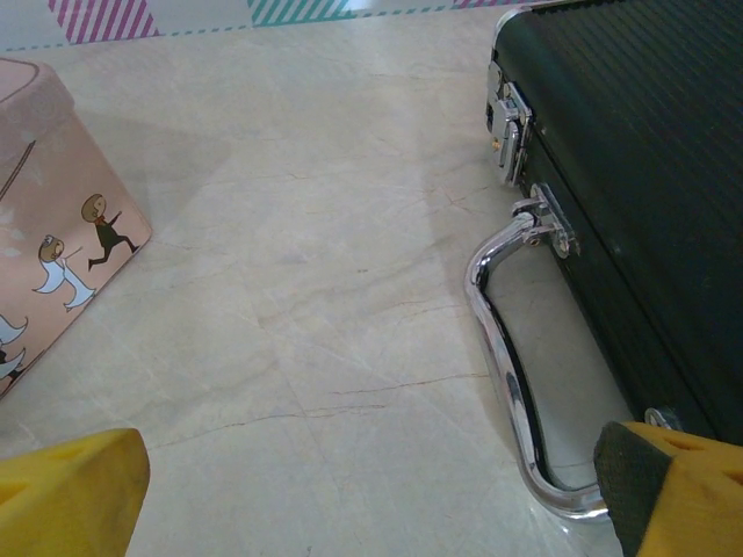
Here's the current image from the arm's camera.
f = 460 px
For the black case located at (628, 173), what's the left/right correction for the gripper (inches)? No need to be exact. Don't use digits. Right by three inches.
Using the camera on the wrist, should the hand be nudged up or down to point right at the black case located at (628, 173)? Up.
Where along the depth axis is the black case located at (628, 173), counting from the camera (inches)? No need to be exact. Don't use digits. Five inches.
